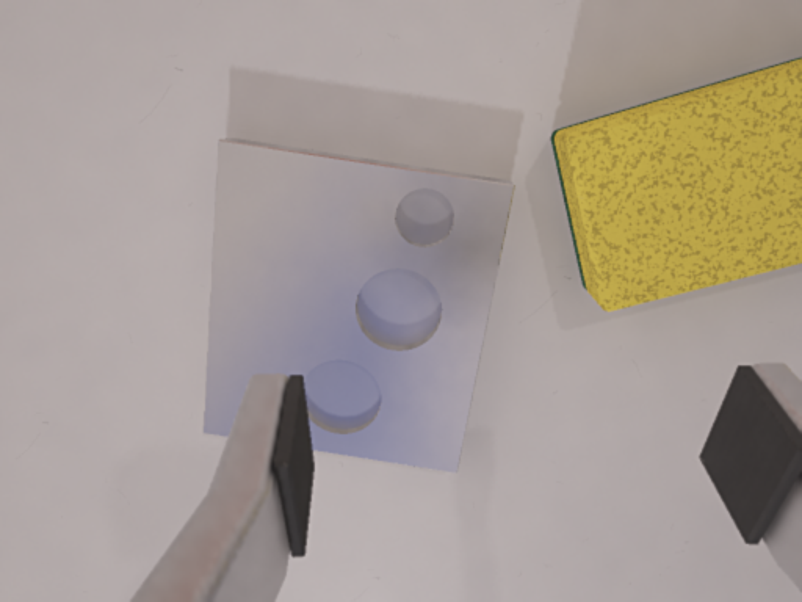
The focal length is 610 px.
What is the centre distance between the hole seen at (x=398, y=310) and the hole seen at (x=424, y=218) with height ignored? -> Roughly 34 mm.
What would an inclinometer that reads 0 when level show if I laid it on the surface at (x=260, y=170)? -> Roughly 0°.
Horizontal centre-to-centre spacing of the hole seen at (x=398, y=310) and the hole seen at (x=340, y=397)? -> Roughly 41 mm.
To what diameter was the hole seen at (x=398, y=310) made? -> Roughly 31 mm.
